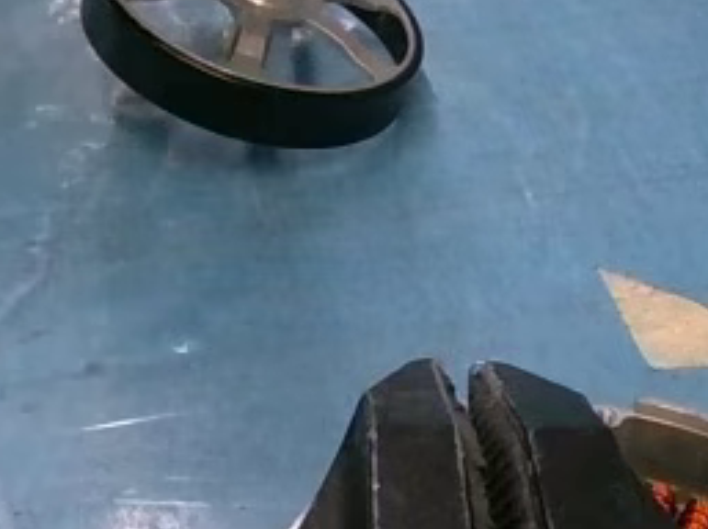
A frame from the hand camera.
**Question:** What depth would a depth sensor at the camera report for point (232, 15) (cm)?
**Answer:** 25.6

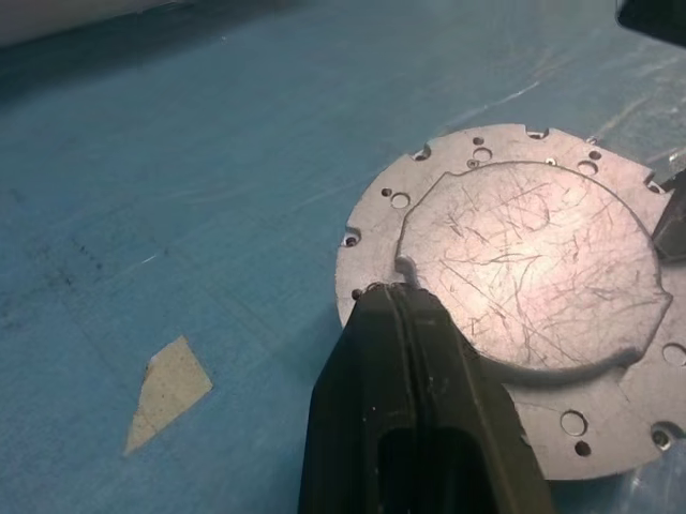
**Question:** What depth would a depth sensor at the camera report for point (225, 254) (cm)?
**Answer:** 17.0

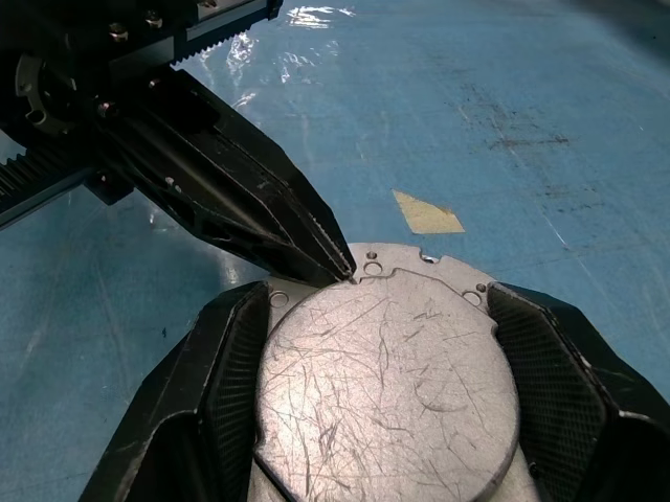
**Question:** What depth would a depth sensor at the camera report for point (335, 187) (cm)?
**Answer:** 19.5

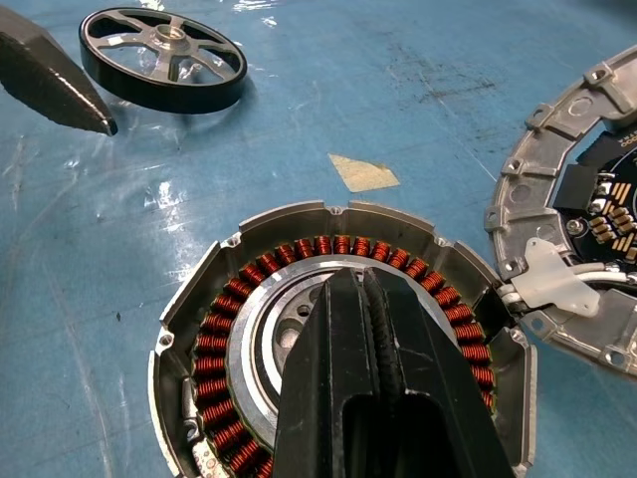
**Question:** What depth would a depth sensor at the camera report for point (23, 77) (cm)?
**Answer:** 11.8

